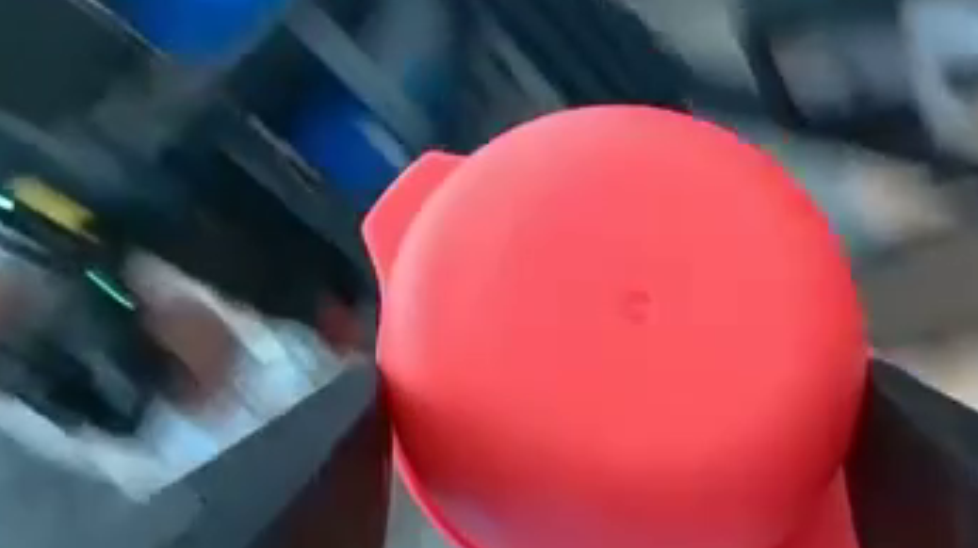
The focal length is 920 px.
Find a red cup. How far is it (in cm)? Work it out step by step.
Position in the image: (626, 343)
Edges: (408, 484), (860, 414)
Size in pixels = √((860 - 408)² + (484 - 414)²) = 457 px
Real size ≈ 4.8 cm
Distance from the camera = focal length × real size / size in pixels = 920 × 4.8 / 457 = 9.7 cm
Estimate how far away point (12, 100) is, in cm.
217.4
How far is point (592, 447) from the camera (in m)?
0.090
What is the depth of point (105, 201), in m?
2.246
